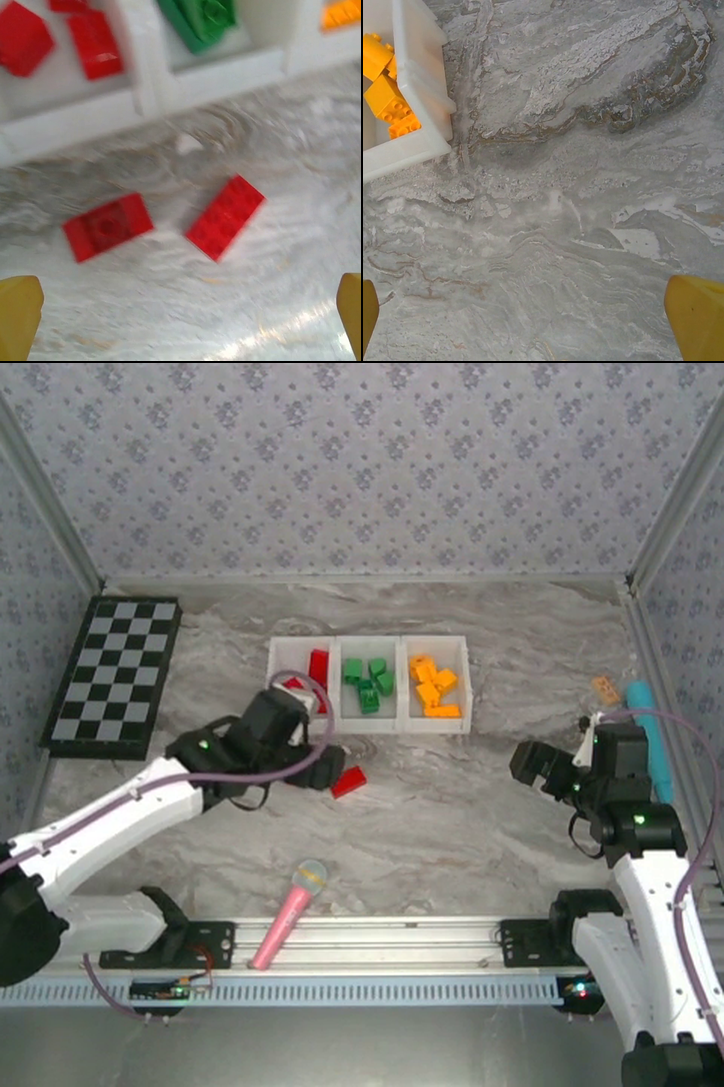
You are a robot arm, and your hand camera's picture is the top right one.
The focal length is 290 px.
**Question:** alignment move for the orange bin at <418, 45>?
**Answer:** 9.2 centimeters to the left and 7.0 centimeters up

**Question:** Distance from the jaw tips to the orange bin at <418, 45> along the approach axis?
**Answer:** approx. 22.8 centimeters

